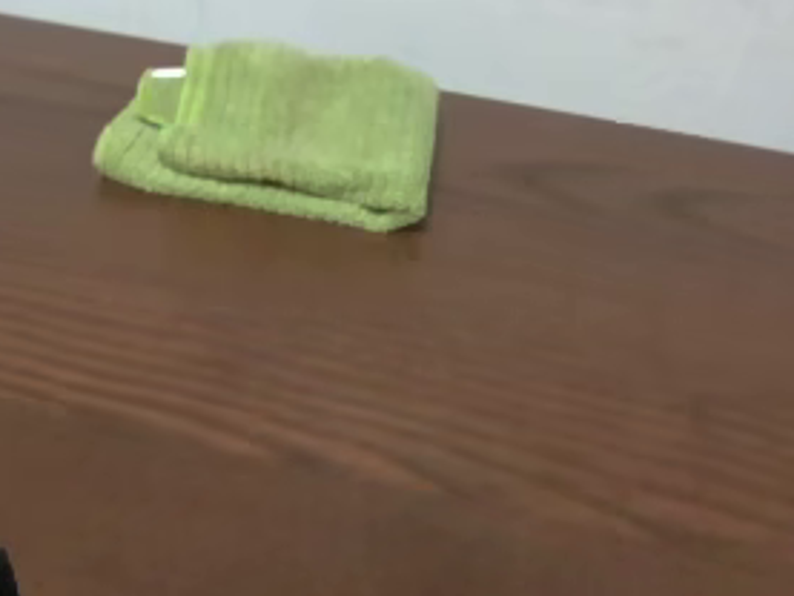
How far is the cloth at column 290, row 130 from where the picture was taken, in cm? roughly 48.2 centimetres
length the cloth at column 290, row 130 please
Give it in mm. roughly 160 millimetres
